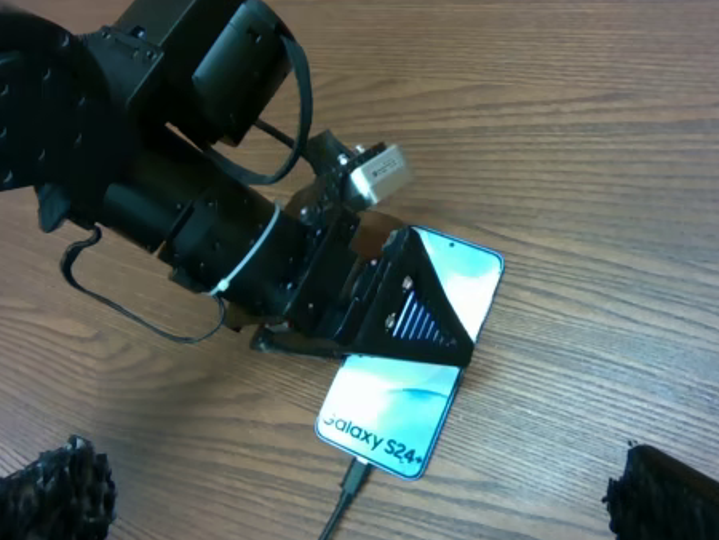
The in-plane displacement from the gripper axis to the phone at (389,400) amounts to 0.009 metres to the right and 0.143 metres down.
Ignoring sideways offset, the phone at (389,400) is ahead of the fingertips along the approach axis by 0.208 metres.
